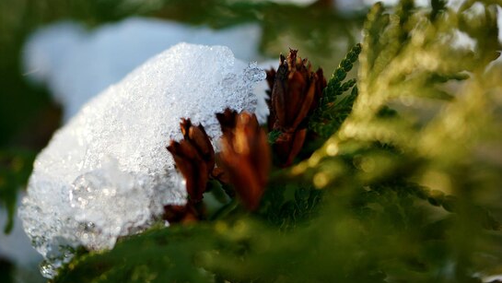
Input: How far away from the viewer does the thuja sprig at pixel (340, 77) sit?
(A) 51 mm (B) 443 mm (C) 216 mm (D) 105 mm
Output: D
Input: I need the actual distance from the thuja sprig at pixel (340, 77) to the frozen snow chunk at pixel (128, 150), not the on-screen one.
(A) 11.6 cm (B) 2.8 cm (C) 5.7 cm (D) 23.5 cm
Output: B
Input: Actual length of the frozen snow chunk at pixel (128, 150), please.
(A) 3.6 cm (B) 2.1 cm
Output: A
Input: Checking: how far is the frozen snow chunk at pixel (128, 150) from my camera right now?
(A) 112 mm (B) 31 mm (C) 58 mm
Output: A
